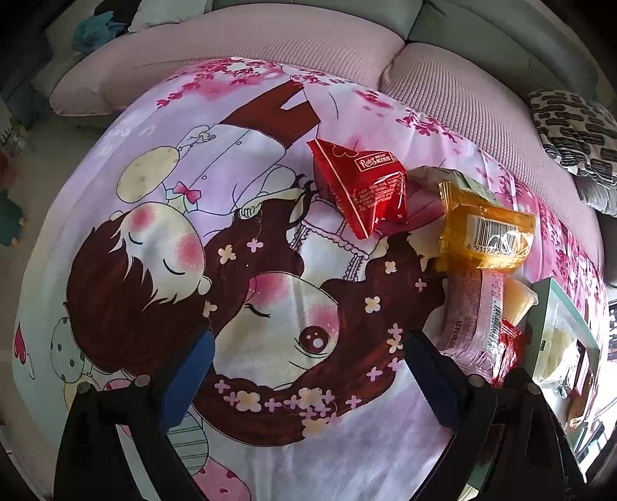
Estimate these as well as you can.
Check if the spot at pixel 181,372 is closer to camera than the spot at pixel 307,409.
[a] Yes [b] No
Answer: a
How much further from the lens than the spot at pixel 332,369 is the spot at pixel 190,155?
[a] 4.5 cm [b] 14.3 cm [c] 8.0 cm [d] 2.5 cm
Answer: d
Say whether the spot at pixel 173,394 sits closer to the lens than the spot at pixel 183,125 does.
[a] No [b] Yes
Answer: b
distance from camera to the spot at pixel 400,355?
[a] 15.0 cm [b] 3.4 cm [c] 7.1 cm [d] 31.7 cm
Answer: a
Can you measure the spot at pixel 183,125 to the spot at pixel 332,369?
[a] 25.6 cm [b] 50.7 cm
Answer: a
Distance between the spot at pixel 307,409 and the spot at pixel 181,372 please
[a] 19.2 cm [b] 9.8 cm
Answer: b
